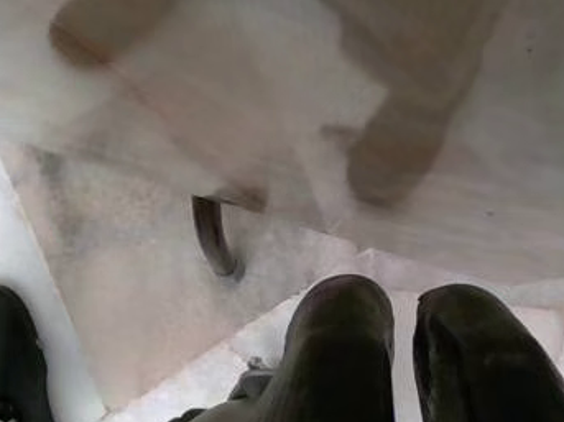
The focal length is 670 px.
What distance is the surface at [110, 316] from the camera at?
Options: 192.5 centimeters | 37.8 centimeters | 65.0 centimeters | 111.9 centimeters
65.0 centimeters
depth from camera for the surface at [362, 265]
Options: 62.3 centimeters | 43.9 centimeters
62.3 centimeters
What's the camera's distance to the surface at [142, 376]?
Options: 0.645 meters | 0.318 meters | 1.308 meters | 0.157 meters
0.645 meters
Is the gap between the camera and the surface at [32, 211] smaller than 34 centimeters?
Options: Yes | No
No
